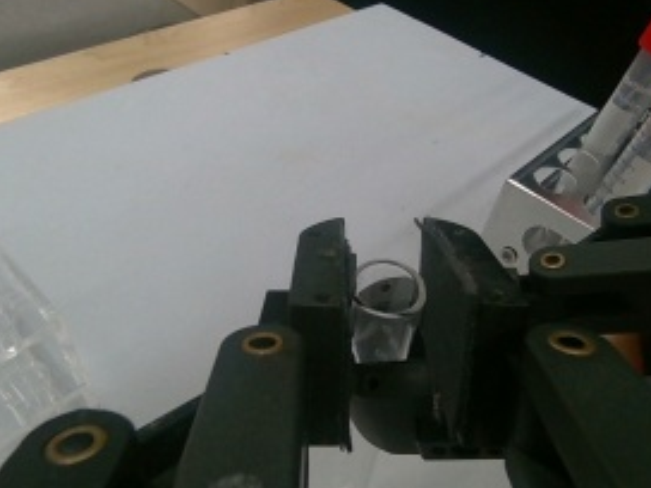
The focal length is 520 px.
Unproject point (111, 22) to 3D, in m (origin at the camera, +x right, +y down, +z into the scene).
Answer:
(-0.789, -0.816, 1.932)

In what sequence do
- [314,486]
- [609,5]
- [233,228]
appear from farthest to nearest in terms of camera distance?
[609,5] > [233,228] > [314,486]

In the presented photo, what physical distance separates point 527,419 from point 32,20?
225.9 cm

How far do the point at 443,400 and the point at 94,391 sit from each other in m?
0.178

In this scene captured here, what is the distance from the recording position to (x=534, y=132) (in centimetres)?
39.6

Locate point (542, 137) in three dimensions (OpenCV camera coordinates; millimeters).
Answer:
(164, -80, 392)

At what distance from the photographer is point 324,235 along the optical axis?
0.102m

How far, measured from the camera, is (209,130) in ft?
1.157

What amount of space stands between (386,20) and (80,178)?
33.8cm

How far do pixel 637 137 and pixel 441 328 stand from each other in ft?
0.525

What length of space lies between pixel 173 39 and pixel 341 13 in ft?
0.607

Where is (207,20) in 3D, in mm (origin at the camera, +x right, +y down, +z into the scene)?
(-116, -219, 513)

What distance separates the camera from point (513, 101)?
0.426 m

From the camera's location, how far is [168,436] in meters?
0.069

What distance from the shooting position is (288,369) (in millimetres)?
67

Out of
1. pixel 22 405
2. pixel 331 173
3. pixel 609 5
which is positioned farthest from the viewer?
pixel 609 5

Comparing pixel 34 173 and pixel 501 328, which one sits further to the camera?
pixel 34 173

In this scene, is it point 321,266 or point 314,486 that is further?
point 314,486

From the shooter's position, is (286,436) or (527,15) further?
(527,15)

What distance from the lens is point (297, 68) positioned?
1.390 feet

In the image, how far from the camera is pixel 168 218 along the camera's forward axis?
0.954 feet

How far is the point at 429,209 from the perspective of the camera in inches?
12.59

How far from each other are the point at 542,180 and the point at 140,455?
21.1 cm
